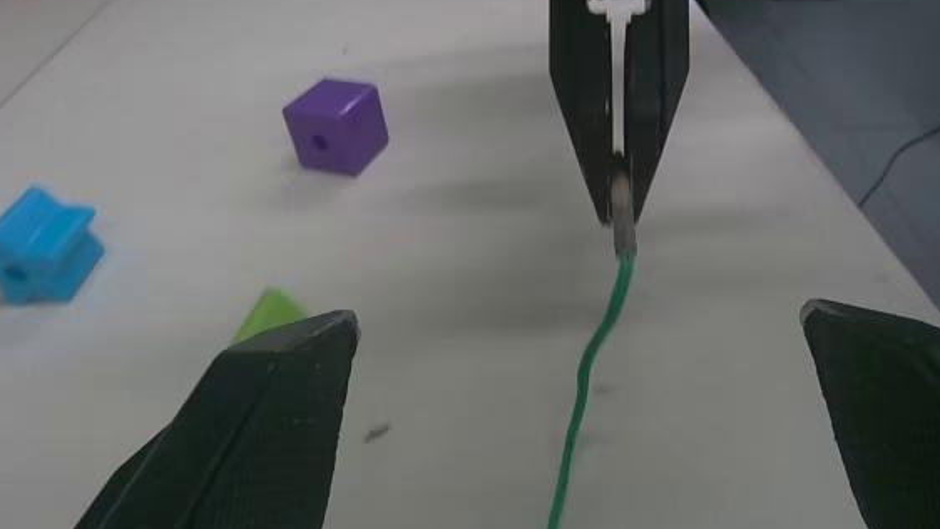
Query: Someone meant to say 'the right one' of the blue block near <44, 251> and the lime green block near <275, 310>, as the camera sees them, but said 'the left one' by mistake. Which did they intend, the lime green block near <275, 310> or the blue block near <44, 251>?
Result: the lime green block
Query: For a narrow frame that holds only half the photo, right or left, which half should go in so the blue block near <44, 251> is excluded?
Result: right
